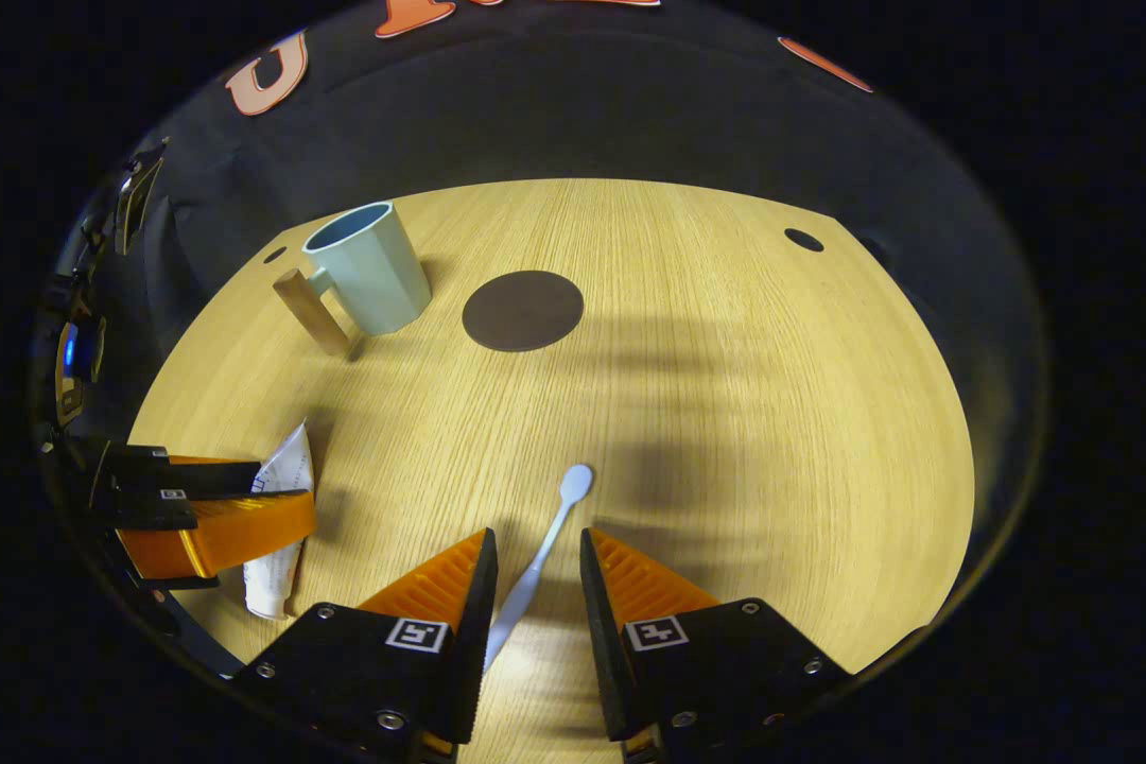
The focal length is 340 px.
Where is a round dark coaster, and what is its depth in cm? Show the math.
Position in the image: (522, 311)
Edges: (463, 311), (582, 311)
Apparent size = 582 − 463 = 119 px
Actual size ≈ 9.6 cm
Distance = focal length × actual size ÷ apparent size = 340 × 9.6 ÷ 119 = 27.4 cm
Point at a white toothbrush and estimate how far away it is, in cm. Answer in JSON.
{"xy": [578, 475], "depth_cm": 17.5}
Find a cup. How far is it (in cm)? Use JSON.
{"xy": [362, 256], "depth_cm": 20.1}
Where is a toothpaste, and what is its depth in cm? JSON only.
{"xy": [287, 470], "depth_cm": 17.2}
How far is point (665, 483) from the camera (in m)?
0.169
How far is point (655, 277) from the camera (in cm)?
26.7
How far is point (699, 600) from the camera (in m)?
0.078
